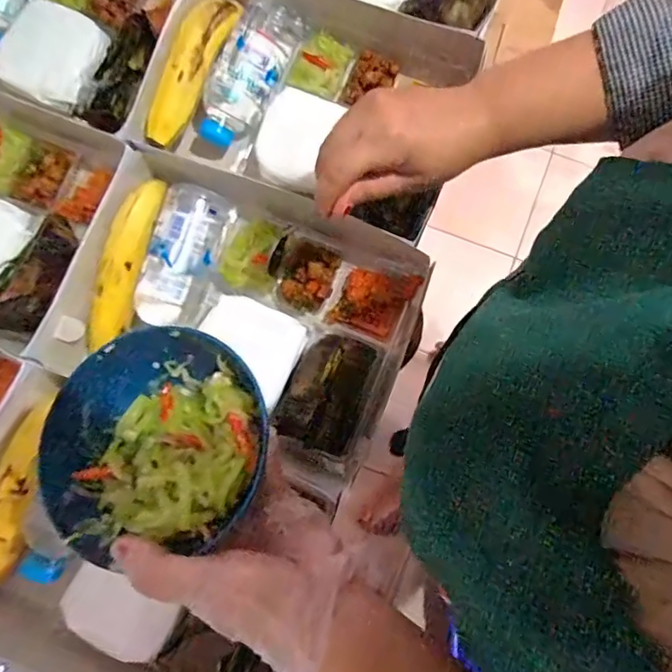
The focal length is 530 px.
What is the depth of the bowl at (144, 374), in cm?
33.9
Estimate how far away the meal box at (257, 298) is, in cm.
47.8
